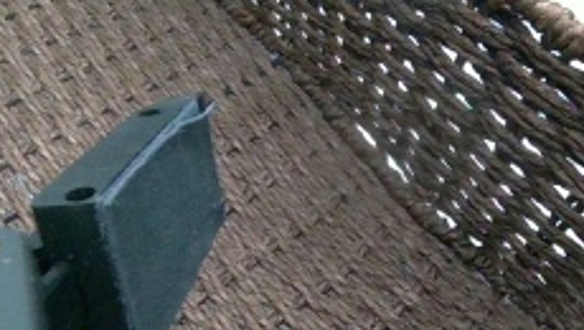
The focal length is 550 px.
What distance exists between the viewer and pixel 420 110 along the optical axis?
0.205m

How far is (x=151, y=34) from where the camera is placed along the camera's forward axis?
29.0cm

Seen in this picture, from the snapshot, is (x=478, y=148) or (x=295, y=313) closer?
(x=478, y=148)

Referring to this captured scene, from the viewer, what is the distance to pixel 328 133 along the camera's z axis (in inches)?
10.13

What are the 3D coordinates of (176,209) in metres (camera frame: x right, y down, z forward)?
(-0.019, 0.007, 0.095)

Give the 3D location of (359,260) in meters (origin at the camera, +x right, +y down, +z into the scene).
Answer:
(0.028, 0.039, 0.222)

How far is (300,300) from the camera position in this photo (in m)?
0.213

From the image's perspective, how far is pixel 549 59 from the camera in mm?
143

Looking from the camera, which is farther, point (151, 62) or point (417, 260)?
point (151, 62)

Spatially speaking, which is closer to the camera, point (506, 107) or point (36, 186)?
point (506, 107)

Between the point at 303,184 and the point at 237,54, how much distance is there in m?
0.082

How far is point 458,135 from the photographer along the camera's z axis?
0.634ft

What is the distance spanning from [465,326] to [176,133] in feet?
0.514

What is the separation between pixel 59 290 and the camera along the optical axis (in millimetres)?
76

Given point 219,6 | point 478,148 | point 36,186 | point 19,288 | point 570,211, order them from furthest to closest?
point 219,6 → point 36,186 → point 478,148 → point 570,211 → point 19,288

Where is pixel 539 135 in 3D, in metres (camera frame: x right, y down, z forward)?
(0.076, -0.009, 0.160)

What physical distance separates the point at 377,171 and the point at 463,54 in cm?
8.4

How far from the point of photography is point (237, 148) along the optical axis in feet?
0.828

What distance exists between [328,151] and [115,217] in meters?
0.180

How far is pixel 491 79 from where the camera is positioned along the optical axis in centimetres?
16.6

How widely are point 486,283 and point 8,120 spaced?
8.42 inches

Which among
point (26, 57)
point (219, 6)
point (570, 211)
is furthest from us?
point (219, 6)

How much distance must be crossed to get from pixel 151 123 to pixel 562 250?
14.4cm
